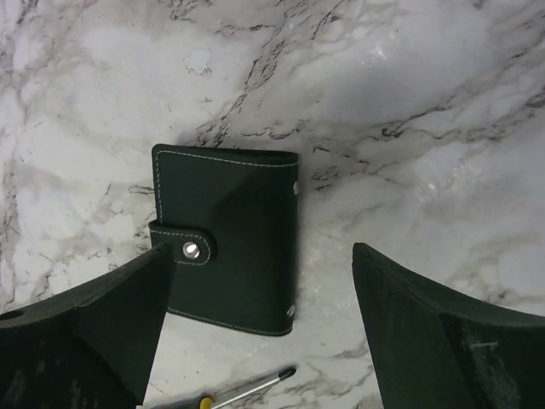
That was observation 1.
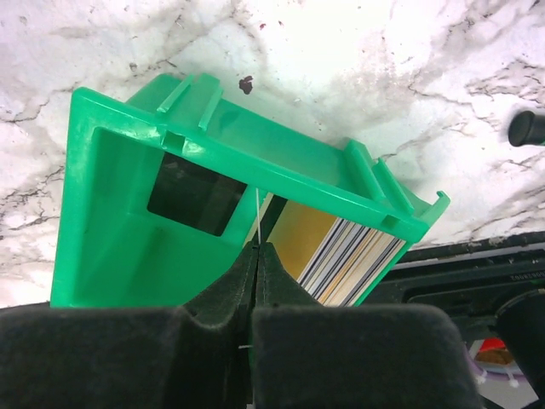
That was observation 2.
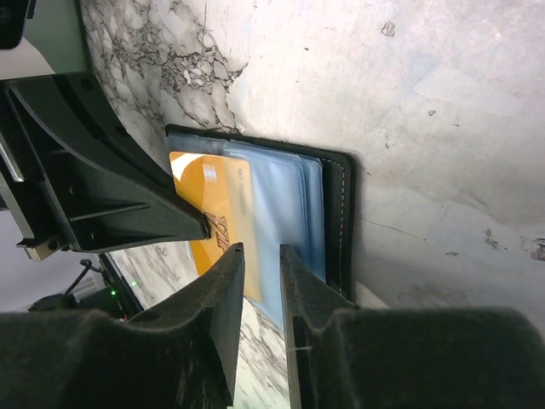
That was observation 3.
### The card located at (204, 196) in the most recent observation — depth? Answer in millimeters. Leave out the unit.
185

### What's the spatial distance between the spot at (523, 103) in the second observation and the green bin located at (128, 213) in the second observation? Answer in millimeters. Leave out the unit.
247

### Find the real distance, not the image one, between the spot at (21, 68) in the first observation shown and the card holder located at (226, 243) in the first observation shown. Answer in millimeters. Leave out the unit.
157

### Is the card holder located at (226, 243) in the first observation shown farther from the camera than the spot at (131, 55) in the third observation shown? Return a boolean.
False

